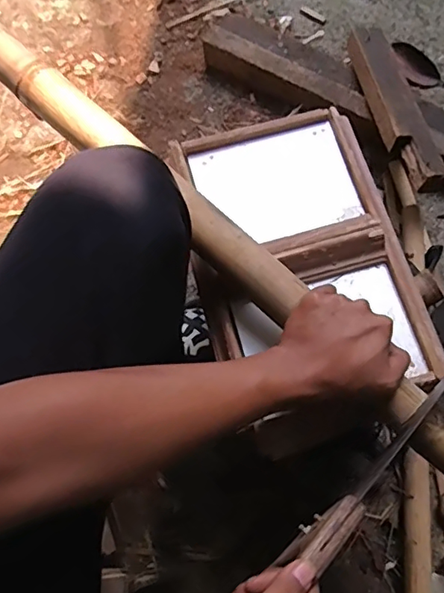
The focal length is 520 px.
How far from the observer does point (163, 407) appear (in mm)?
355

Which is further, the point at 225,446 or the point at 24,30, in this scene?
the point at 24,30

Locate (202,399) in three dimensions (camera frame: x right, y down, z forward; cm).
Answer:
(-1.3, 7.5, 37.1)

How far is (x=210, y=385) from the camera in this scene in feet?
1.25

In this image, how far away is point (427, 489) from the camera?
27.68 inches

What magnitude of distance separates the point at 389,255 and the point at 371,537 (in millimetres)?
444

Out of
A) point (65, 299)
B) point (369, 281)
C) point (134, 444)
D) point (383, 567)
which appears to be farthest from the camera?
point (383, 567)

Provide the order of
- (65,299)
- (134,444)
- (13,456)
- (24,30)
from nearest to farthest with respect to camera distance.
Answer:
(13,456)
(134,444)
(65,299)
(24,30)

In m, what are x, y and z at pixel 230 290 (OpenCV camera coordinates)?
(0.010, -0.003, 0.557)

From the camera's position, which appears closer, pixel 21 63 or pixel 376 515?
pixel 21 63

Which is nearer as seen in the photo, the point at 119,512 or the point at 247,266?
the point at 247,266

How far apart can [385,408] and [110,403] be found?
25.4 centimetres

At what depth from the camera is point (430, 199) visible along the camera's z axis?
35.40 inches

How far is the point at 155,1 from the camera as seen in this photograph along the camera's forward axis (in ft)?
3.59

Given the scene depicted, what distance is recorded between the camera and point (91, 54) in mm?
1067

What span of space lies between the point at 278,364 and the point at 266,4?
87.3 cm

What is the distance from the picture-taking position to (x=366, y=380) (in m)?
0.43

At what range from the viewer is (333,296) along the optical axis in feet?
1.52

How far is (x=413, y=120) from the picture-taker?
824mm

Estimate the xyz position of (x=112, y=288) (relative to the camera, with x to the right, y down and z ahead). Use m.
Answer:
(-0.080, -0.004, 0.400)

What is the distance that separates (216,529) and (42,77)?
0.61 m

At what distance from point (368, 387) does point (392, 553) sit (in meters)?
0.43

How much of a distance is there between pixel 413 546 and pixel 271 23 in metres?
0.95
